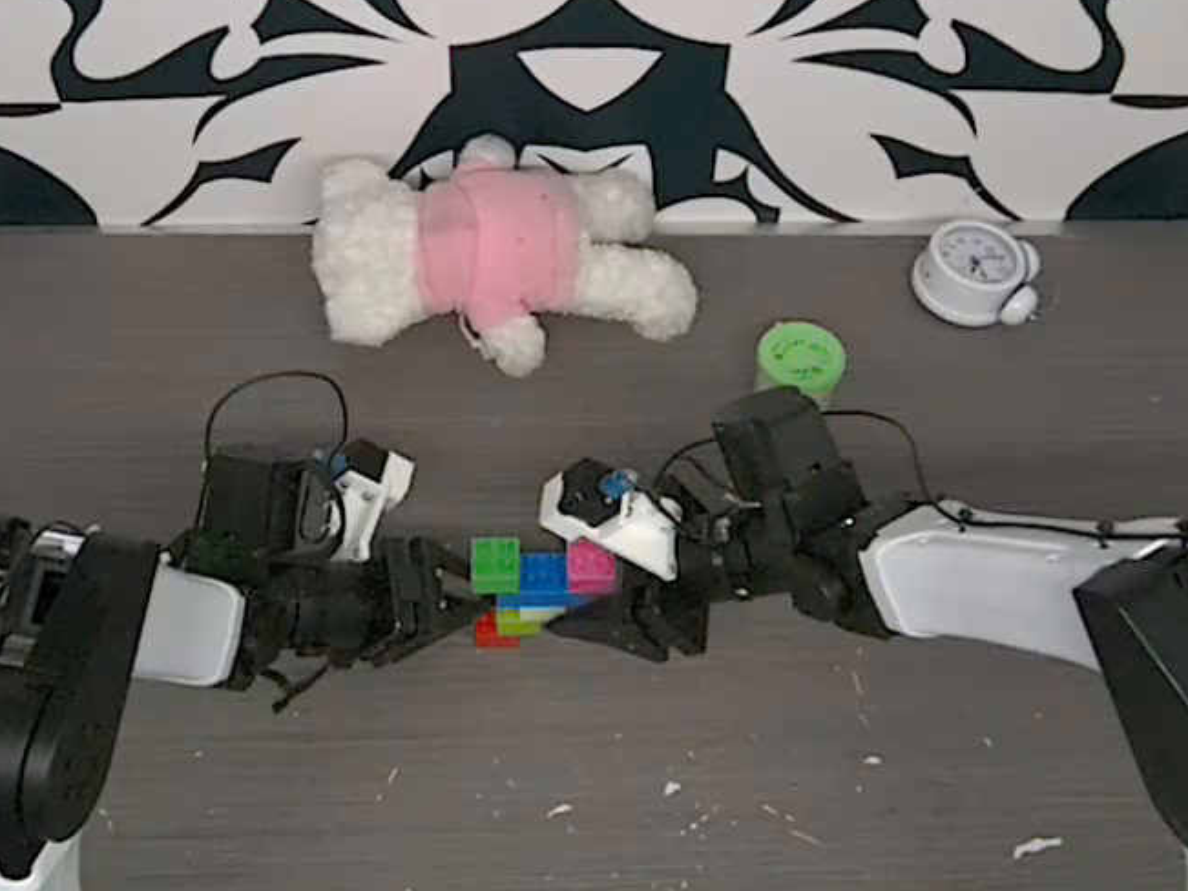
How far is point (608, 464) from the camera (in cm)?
82.5
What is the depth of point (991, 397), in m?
1.136
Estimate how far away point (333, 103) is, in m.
1.171
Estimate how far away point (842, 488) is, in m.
0.805
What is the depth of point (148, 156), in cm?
121.1
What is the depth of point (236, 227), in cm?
126.8
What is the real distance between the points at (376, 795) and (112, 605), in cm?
39.7
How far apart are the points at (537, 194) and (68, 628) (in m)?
0.638
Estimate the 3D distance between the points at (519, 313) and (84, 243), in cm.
42.2
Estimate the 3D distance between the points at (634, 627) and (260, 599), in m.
0.229
